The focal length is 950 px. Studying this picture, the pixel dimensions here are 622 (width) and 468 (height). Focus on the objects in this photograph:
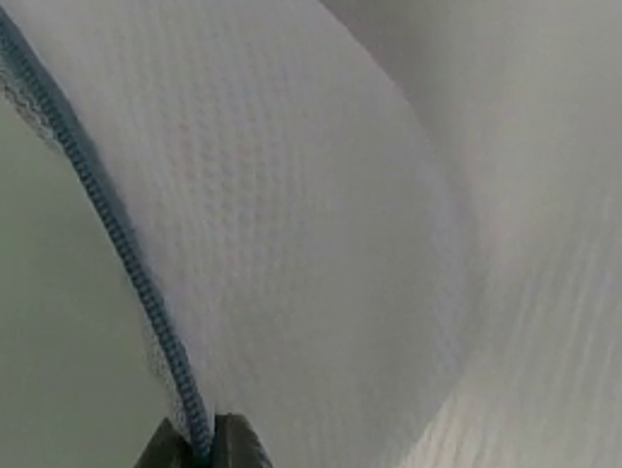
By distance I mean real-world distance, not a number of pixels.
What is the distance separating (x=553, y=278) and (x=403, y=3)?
81 mm

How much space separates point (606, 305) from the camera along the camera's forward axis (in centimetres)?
24.4

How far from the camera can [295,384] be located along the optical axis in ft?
0.53

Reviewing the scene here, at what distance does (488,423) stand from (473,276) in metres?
0.04

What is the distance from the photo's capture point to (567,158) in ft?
0.81

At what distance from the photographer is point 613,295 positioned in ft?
0.80

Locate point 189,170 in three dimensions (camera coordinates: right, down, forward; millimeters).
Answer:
(-20, -10, 156)

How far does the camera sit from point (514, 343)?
0.25 meters

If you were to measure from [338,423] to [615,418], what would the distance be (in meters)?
0.10

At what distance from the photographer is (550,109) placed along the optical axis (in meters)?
0.25

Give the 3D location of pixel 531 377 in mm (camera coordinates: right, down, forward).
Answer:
(57, 38, 251)

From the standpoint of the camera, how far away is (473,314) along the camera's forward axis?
0.833 feet

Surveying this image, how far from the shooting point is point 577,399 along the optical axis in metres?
0.25

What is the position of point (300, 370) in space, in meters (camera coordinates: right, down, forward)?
(-0.002, 0.024, 0.164)

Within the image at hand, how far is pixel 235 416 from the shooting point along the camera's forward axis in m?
0.14
